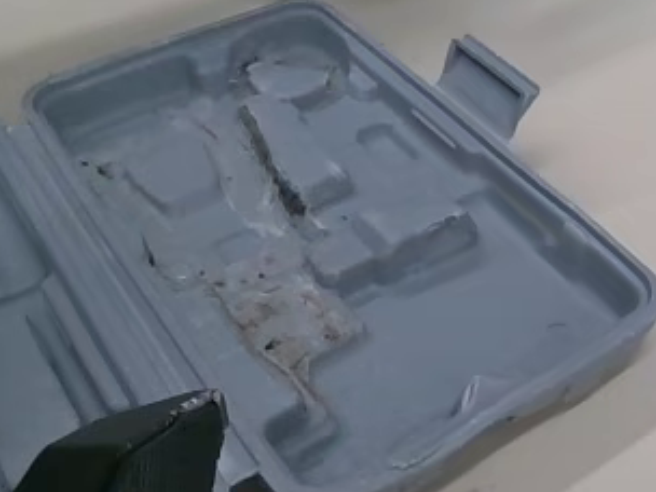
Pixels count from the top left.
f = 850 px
Is pixel (x=249, y=44) less than 70 cm out from the lens?
Options: No | Yes
Answer: Yes
Depth-wise, pixel (x=180, y=458) or pixel (x=331, y=452): which comes first?
Options: pixel (x=180, y=458) | pixel (x=331, y=452)
Answer: pixel (x=180, y=458)
distance pixel (x=510, y=206) and pixel (x=141, y=402)
Options: 106.7 cm | 13.2 cm | 53.2 cm | 26.5 cm
Answer: 13.2 cm
From this vantage point, how far off is pixel (x=162, y=354)?
Options: 11.8 cm | 23.0 cm
Answer: 23.0 cm
For this image, is the camera closer to pixel (x=141, y=402) or not, when compared with pixel (x=510, y=206)?
Options: No | Yes
Answer: Yes
